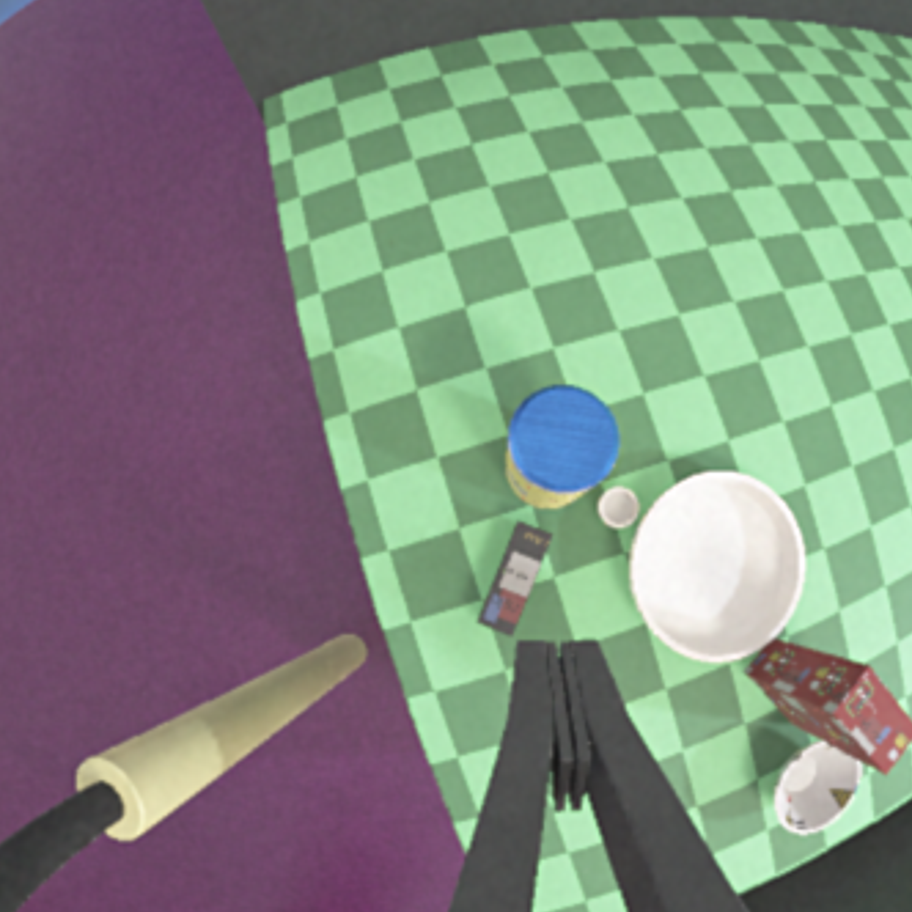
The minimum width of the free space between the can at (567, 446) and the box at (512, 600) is 16 mm.
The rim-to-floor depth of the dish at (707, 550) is 25 mm.
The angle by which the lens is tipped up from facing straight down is 11 degrees.
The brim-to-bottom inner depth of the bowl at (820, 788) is 38 mm.
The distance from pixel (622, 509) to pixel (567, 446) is 135 mm.
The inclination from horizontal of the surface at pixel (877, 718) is 0 degrees.
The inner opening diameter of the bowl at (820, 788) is 83 mm.
